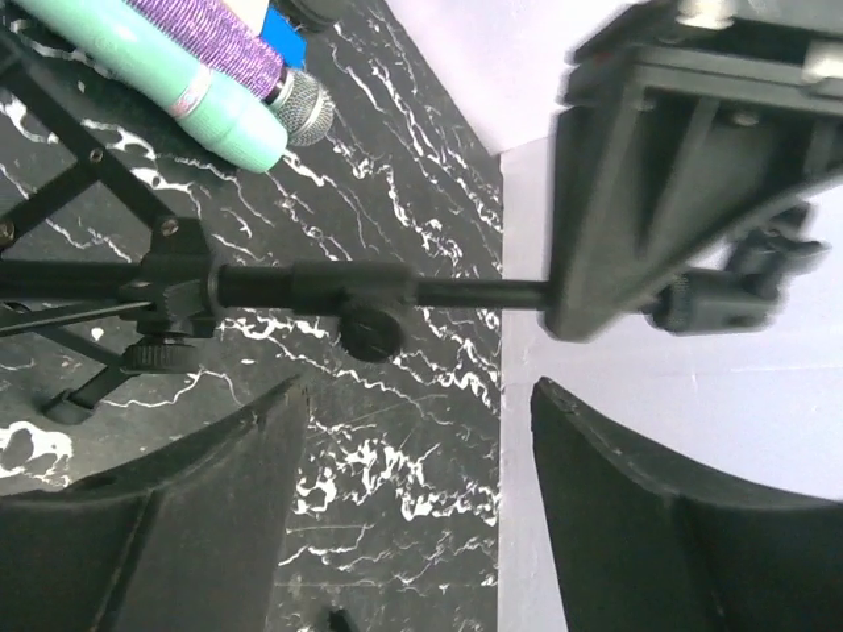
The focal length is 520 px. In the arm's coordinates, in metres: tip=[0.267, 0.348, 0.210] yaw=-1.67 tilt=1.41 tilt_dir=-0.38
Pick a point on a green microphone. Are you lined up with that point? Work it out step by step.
Green microphone: pixel (227, 119)
Spot straight below the gripper: (72, 440)
Offset right in the image ≈ 0.020 m
Offset up in the image ≈ 0.189 m
Image right, in the arm's axes = (cos(yaw), sin(yaw)) = (cos(-1.67), sin(-1.67)) = (-0.099, -0.995)
Image up, in the arm's axes = (-sin(yaw), cos(yaw)) = (0.995, -0.099)
Move = offset right × image right + offset up × image up = 0.020 × (-0.099, -0.995) + 0.189 × (0.995, -0.099) = (0.186, -0.039) m
Target = tip + move = (0.267, 0.348) + (0.186, -0.039) = (0.453, 0.309) m
Distance to move = √(0.186² + (-0.039)²) = 0.190 m
Lined up (within 0.02 m)? 0.190 ≥ 0.02, so no
